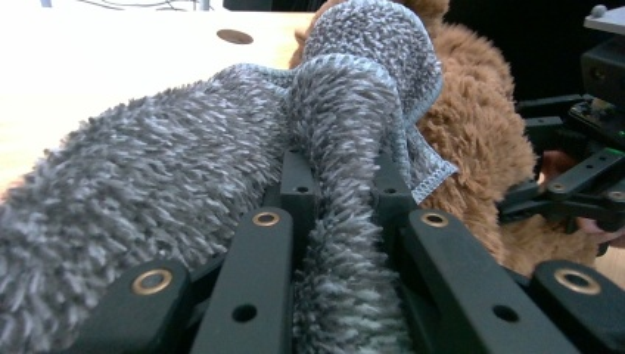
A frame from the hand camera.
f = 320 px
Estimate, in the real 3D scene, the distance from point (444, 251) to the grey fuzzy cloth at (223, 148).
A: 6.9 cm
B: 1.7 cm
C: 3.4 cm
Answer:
A: 6.9 cm
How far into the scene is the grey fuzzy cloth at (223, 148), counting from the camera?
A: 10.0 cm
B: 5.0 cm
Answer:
A: 10.0 cm
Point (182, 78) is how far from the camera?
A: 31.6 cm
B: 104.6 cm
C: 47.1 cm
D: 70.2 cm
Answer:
A: 31.6 cm
